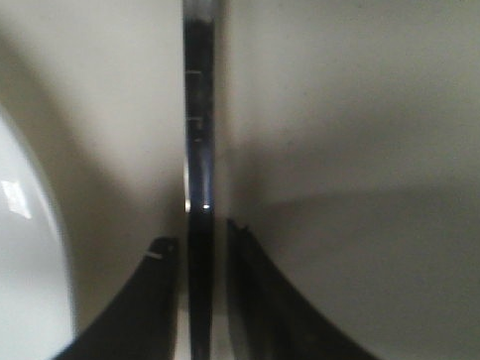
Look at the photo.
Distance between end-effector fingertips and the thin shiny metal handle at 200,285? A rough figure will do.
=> 0.01 metres
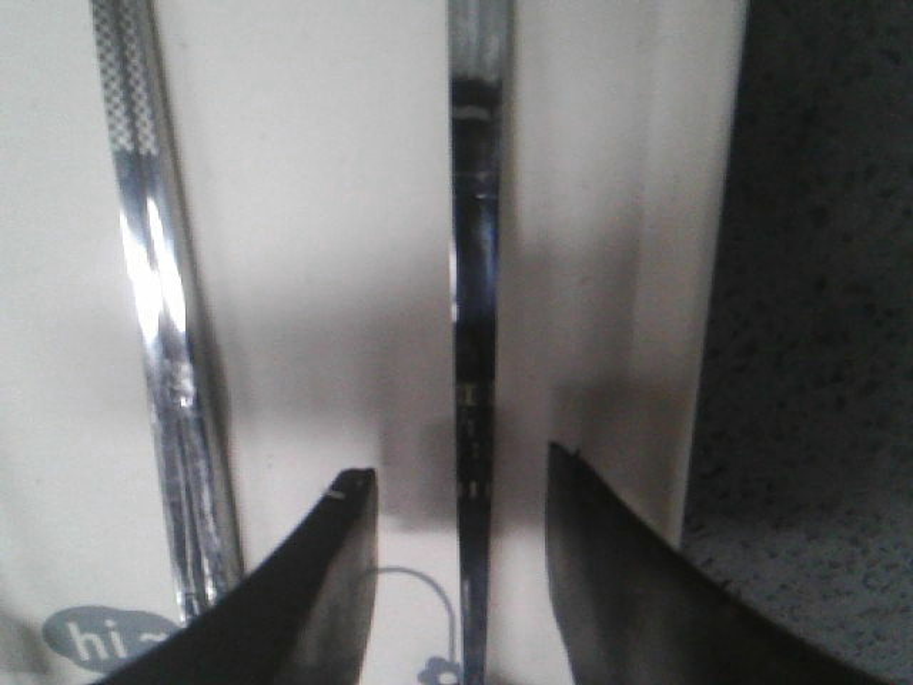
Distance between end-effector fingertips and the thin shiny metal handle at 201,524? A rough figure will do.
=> 0.06 metres
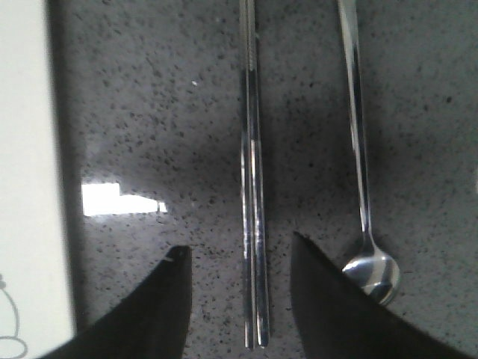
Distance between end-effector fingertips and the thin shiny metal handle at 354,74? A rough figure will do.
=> 0.12 metres
